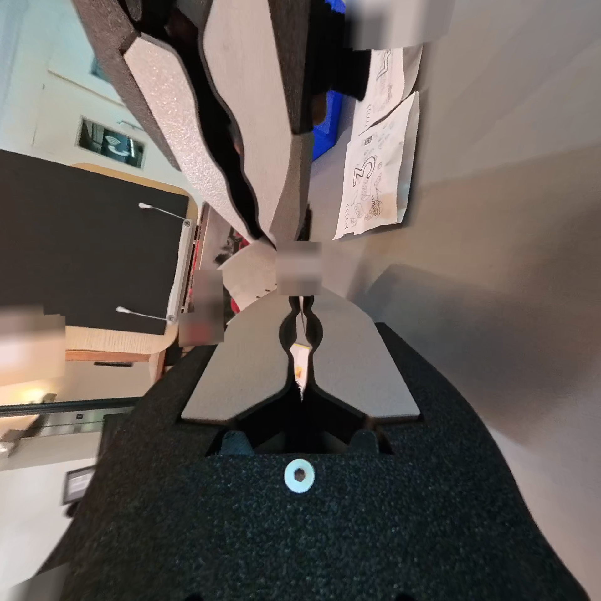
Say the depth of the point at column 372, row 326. 3.7 in.
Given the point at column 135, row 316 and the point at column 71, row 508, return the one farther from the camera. The point at column 71, row 508.
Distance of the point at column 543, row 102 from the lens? 7.0 in.
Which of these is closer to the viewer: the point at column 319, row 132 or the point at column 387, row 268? The point at column 387, row 268.
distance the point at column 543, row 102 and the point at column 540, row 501 10.3 in.
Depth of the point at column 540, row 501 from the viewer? 5.9 in.
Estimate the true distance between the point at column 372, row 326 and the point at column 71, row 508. 192.0 in.
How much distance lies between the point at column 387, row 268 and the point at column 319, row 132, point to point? 9.1 in.
